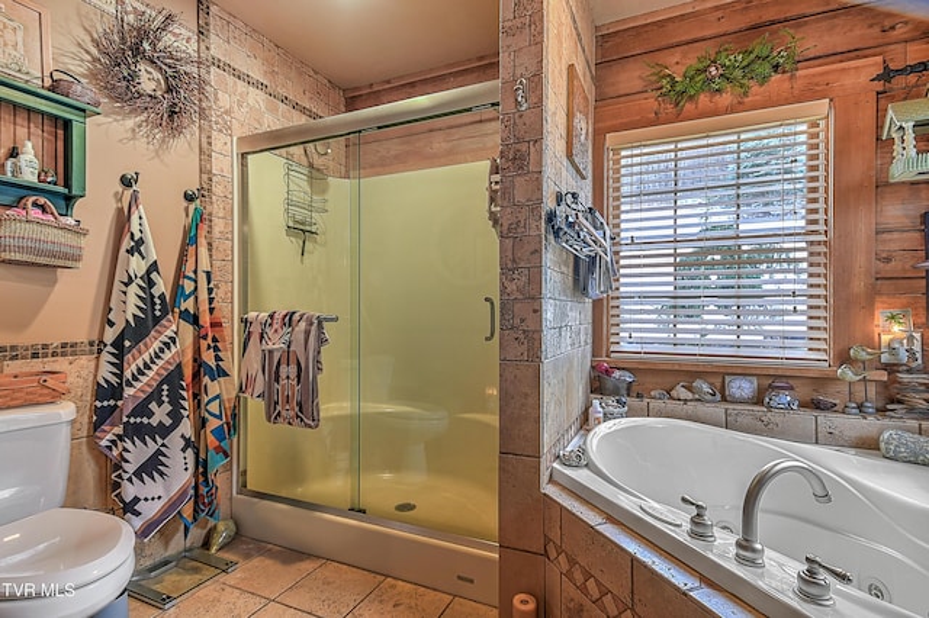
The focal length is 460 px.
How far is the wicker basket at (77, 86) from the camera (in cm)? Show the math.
Endpoints: (49, 78), (100, 98)
Real size ≈ 20.8 cm
Size in the image = sqrt((100 - 49)^2 + (98 - 78)^2) = 55 px
Distance = focal length * real size / size in the image = 460 * 20.8 / 55 = 174.0 cm
